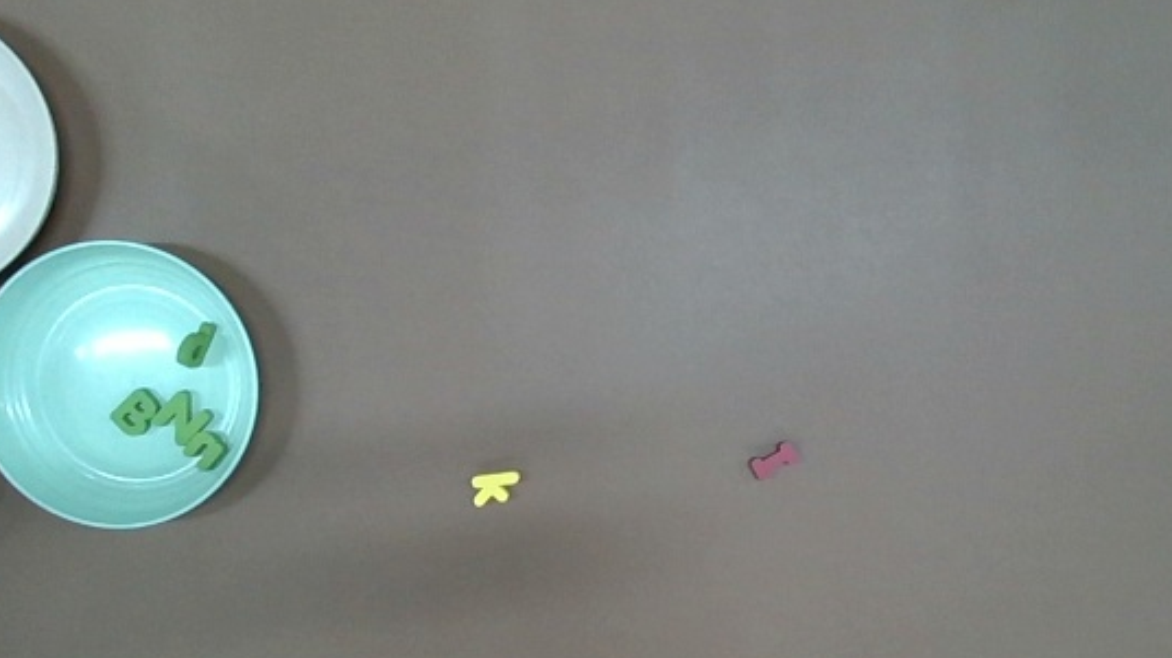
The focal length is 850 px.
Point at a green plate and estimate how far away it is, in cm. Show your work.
Pixel: (88, 329)
Opposite edges: (9, 280), (218, 489)
Size in the image = sqrt((218 - 9)^2 + (489 - 280)^2) = 296 px
Physical size: about 19.9 cm
Depth = focal length * physical size / size in the image = 850 * 19.9 / 296 = 57.1 cm
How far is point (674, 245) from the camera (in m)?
0.598
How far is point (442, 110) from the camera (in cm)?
59.0
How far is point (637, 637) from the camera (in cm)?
61.8
